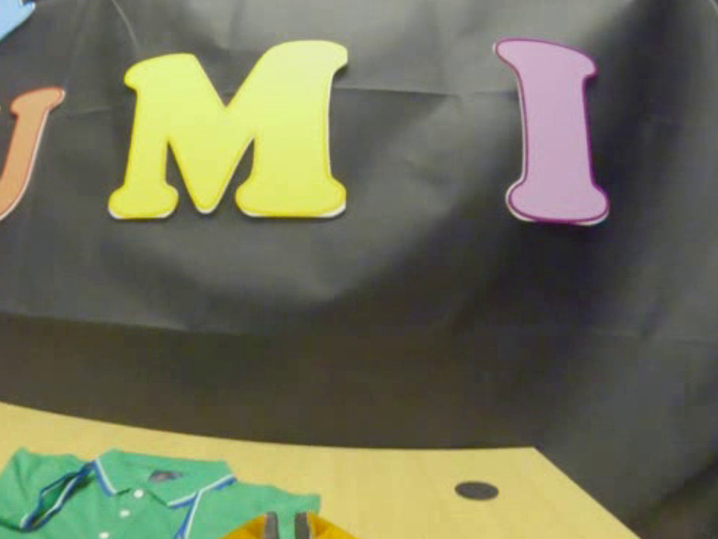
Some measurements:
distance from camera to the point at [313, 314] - 23 inches
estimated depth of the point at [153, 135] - 24 inches
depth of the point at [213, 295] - 23 inches
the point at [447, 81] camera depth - 24 inches
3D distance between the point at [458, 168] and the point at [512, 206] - 3 inches
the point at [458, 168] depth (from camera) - 23 inches
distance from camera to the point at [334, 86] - 24 inches
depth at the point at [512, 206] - 22 inches
